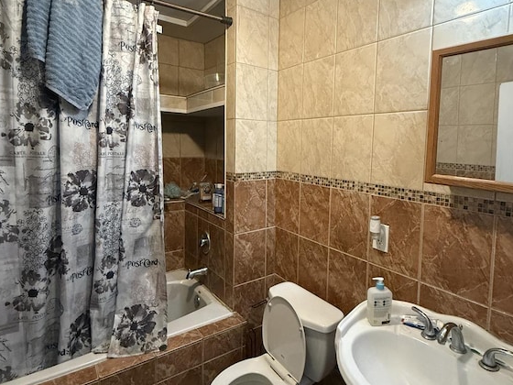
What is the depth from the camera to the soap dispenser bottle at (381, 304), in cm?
107.6
